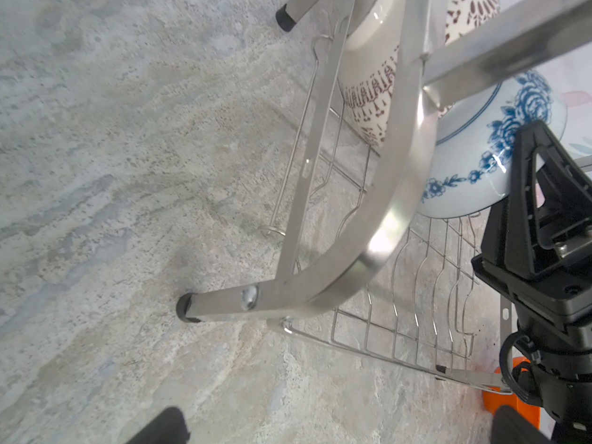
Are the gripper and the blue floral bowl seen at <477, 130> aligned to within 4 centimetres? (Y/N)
N
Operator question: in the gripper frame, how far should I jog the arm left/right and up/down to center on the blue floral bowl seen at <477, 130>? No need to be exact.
right by 8 centimetres, up by 6 centimetres
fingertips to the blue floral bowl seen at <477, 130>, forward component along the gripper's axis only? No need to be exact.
12 centimetres
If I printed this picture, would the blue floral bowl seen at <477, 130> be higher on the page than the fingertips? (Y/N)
Y
